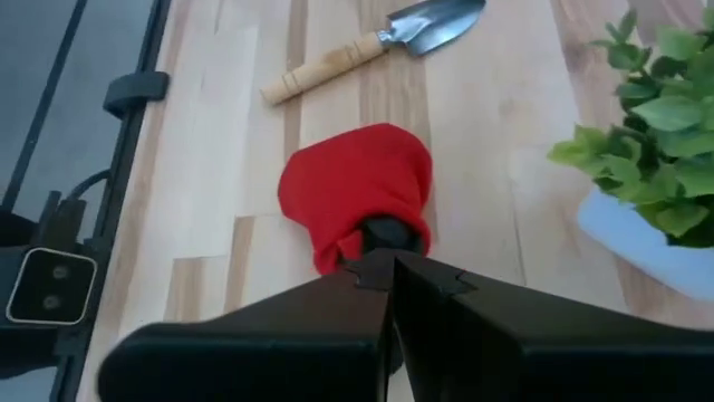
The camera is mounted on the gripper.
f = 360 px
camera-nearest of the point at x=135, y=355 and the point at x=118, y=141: The point at x=135, y=355.
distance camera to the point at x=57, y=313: 0.222 metres.
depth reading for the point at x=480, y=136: 0.224 metres.
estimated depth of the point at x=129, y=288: 0.248 metres.
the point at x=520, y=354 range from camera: 0.037 metres.
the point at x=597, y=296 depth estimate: 0.180 metres.
